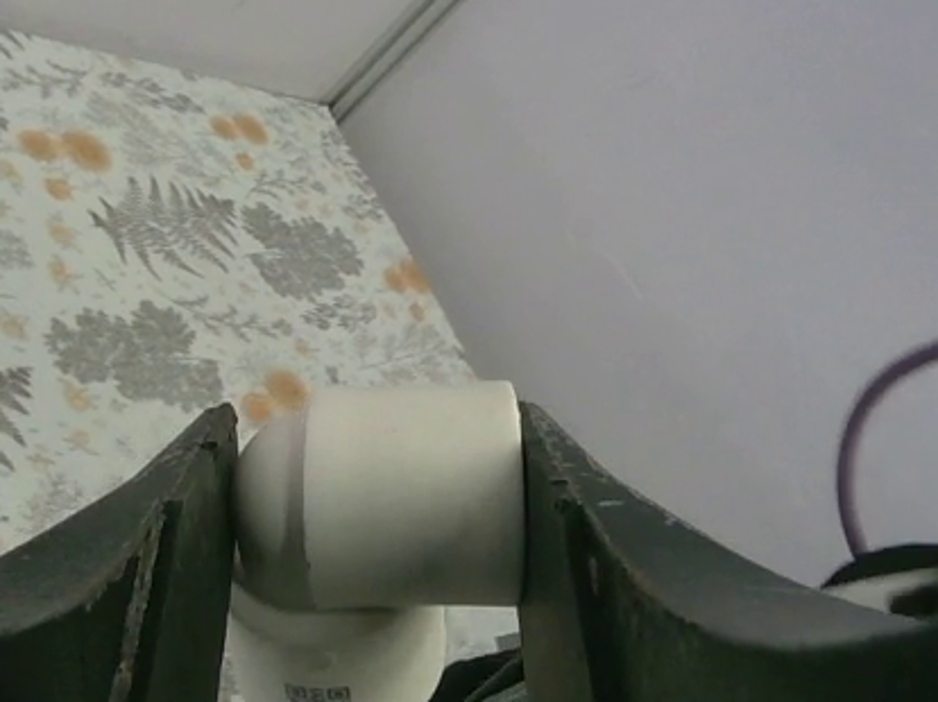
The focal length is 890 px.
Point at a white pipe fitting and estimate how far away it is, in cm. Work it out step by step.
Location: (379, 501)
Edge pixels: (239, 566), (522, 566)
Apparent size = 522 - 239 = 283 px
Physical size ≈ 4.1 cm
Distance from the camera = focal length × physical size / apparent size = 890 × 4.1 / 283 = 12.9 cm
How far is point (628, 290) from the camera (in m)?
0.859
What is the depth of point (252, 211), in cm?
78.2
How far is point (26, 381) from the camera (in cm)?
52.3
